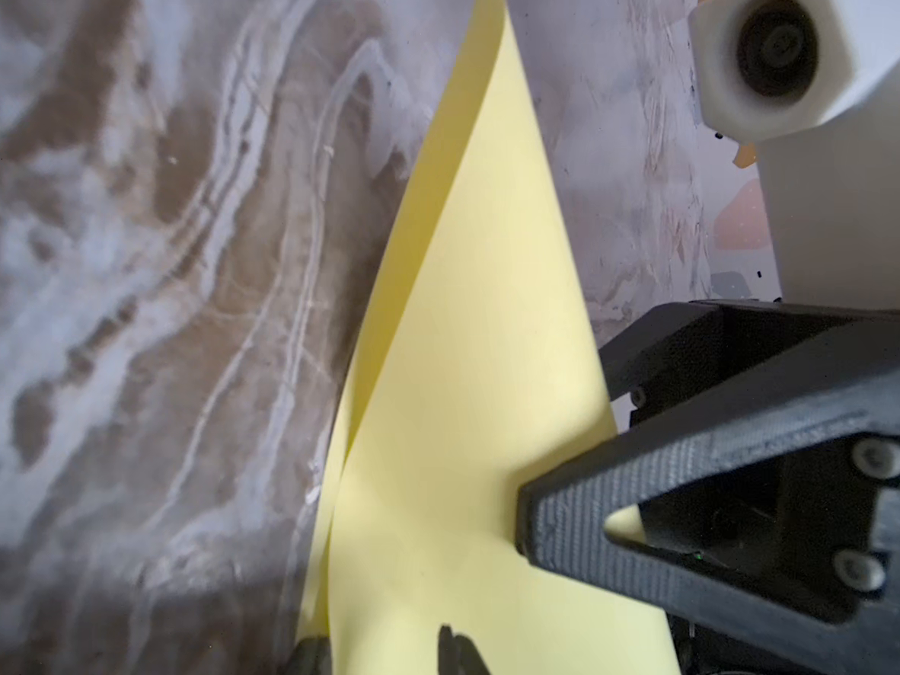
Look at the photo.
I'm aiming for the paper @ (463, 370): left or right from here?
right

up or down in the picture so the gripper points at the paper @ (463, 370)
up

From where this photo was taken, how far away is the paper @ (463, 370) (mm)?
roughly 100 millimeters

